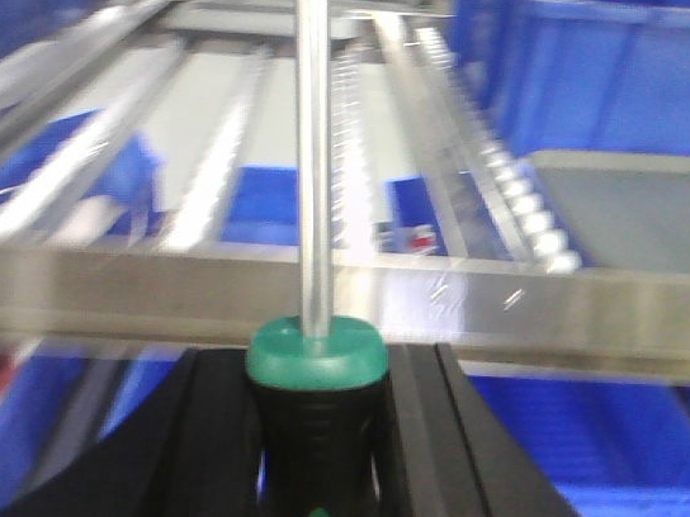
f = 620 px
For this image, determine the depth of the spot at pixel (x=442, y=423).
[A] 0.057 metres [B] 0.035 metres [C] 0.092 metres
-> [C] 0.092 metres
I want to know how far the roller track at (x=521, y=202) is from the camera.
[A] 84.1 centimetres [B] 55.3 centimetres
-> [B] 55.3 centimetres
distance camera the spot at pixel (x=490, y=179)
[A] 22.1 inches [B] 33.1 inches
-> [A] 22.1 inches
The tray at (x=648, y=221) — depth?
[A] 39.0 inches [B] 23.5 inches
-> [B] 23.5 inches
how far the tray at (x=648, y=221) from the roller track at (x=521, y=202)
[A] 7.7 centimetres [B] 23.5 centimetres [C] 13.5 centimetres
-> [C] 13.5 centimetres
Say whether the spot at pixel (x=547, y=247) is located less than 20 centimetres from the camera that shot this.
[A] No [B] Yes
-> [A] No
